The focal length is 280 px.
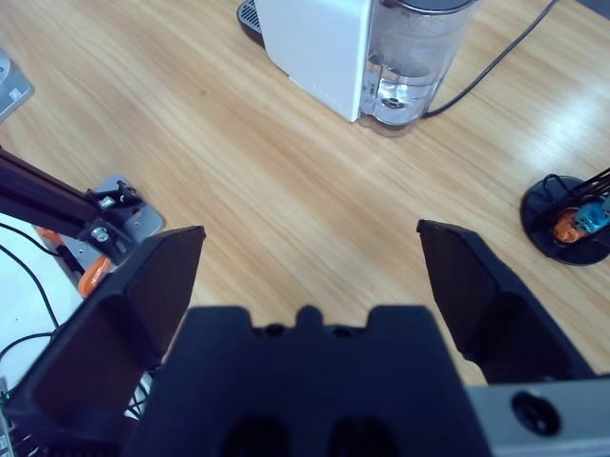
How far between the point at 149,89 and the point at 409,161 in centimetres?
40.4

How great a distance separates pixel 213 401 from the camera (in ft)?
0.143

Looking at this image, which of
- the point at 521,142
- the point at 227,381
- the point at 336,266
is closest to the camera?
the point at 227,381

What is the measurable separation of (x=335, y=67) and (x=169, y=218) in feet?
0.910

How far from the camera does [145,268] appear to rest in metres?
0.080

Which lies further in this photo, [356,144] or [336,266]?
[356,144]

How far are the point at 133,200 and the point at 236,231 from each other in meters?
0.134

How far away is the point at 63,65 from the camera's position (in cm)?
46.2

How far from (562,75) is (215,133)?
49.8cm

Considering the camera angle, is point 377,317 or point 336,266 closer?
point 377,317

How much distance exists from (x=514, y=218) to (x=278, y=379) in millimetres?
388

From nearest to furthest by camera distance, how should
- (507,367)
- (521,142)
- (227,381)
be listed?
(227,381) → (507,367) → (521,142)

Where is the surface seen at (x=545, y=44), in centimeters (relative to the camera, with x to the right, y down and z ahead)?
(34.5, -29.2, 40.4)

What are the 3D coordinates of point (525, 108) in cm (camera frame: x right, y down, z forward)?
(28.9, -18.1, 37.8)

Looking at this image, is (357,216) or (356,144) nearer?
(357,216)

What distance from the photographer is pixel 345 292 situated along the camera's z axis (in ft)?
1.080

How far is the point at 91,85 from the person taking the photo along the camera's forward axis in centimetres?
44.3

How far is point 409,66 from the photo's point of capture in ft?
0.898

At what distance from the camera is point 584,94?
0.377 m

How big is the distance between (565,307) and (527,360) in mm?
337

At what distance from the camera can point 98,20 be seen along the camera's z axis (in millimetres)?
486

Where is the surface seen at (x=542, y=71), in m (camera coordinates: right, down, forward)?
(0.327, -0.241, 0.391)

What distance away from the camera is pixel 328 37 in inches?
11.79
